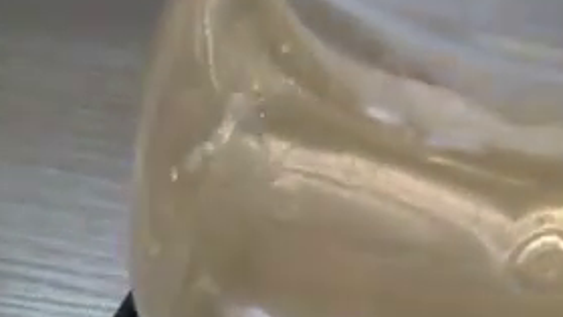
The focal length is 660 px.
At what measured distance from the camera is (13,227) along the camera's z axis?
0.24 meters

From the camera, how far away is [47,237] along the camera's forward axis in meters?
0.24

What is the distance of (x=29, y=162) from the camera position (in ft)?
0.84

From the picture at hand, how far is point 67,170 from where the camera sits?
9.97 inches

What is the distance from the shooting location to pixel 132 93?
268 millimetres

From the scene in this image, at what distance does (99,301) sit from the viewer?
0.737 ft

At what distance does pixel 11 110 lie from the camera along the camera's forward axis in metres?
0.27

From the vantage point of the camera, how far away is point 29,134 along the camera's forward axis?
0.26 m

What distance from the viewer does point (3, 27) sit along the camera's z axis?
29.3 cm
